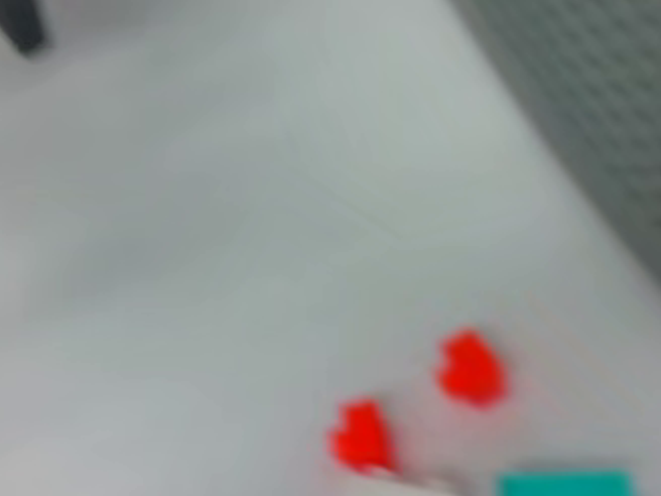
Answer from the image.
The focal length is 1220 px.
how wide is the red block @ column 472, row 378, more than 30 mm? nope
Camera distance of the red block @ column 472, row 378? 325 mm
